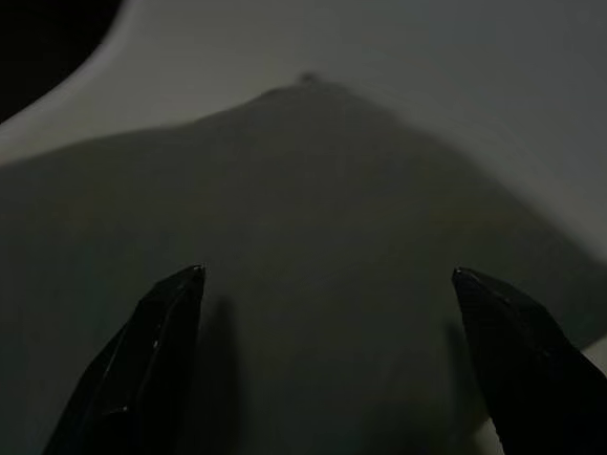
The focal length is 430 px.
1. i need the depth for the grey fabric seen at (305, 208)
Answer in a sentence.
The distance from the camera to the grey fabric seen at (305, 208) is 0.194 m.
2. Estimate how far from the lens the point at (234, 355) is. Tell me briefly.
The camera depth at the point at (234, 355) is 0.131 m.
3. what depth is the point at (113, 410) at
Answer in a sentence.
From the viewpoint of this photo, the point at (113, 410) is 0.066 m away.
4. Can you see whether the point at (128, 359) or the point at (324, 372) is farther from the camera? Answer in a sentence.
Depth comparison of the point at (128, 359) and the point at (324, 372): the farther is the point at (324, 372).
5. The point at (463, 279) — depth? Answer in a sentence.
The z-distance from the camera to the point at (463, 279) is 0.105 m.
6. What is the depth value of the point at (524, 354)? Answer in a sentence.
From where the picture was taken, the point at (524, 354) is about 0.080 m away.
